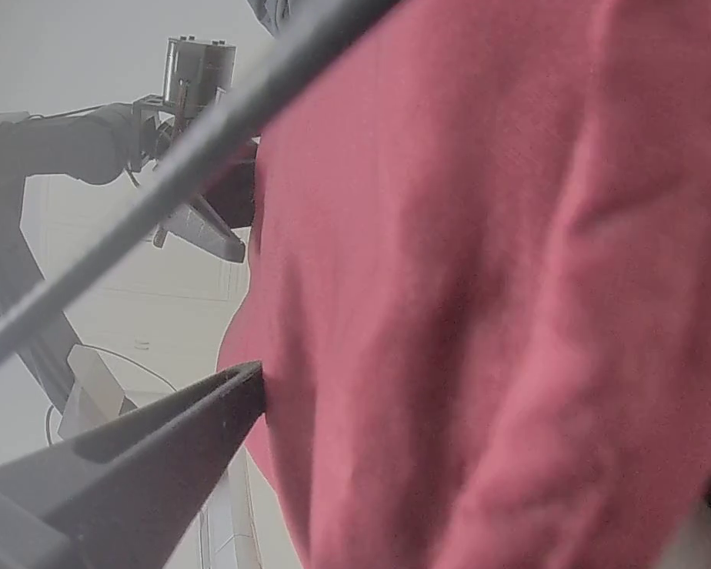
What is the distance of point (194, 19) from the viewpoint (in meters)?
2.741

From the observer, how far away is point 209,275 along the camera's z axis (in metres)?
2.931

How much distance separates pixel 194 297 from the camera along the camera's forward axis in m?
2.937

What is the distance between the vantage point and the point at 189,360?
3010mm

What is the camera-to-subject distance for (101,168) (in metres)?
0.307

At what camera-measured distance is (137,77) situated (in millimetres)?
2790

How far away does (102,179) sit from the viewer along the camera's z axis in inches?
12.27

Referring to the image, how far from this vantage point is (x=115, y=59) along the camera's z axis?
270.2 cm

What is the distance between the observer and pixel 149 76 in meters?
2.793
